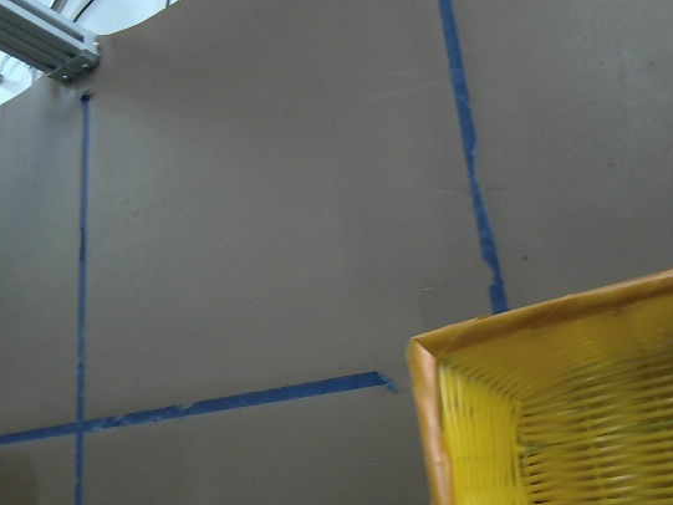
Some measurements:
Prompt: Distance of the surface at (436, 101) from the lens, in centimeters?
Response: approximately 41.4 cm

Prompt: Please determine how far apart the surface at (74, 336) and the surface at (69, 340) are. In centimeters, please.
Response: approximately 0.8 cm

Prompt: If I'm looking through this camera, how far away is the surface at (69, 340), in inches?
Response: approximately 22.4 in

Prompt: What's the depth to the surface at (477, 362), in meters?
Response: approximately 0.306 m

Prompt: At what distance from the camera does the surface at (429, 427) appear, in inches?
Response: approximately 11.6 in

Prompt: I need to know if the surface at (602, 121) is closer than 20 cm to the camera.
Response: no

